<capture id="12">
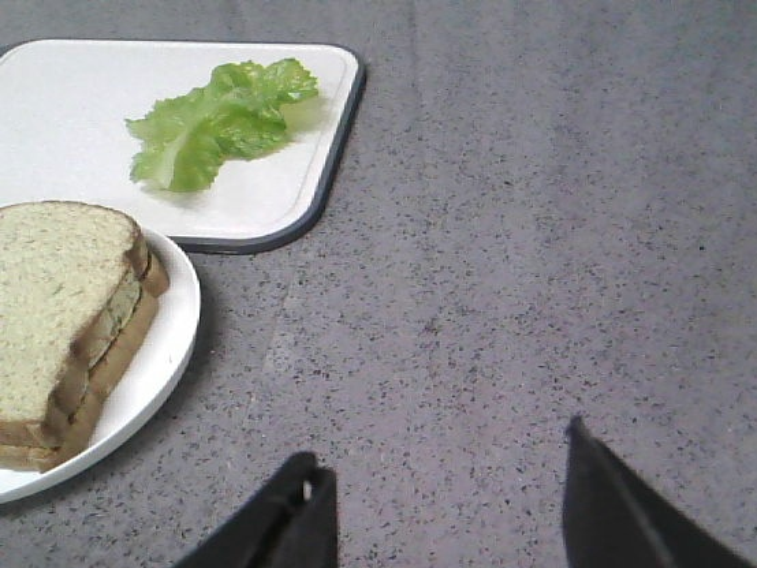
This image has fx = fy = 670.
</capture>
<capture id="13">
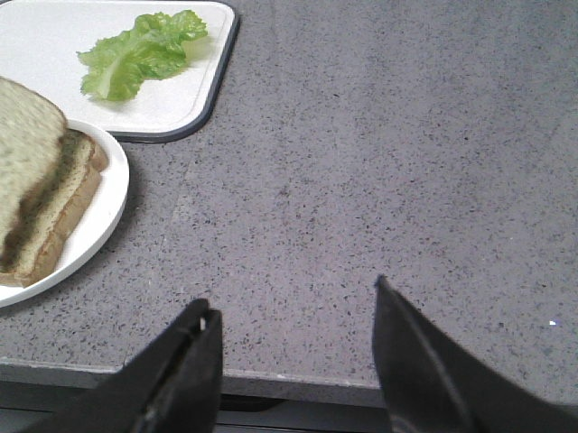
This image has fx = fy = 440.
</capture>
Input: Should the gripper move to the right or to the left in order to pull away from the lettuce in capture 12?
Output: right
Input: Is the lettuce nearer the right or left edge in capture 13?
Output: left
